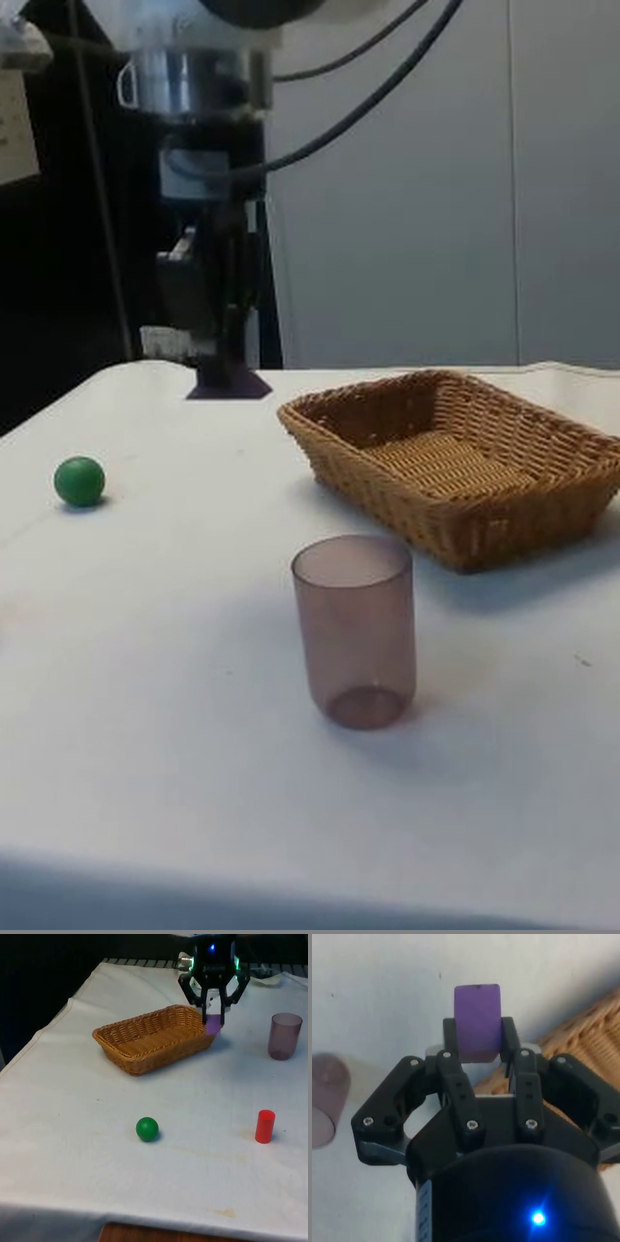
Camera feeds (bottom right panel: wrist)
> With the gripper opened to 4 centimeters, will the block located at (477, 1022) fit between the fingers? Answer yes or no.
Yes.
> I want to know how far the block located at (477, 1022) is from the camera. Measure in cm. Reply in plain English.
21.3 centimeters.
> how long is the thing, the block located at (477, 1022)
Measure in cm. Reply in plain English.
Looks like 4.3 centimeters.
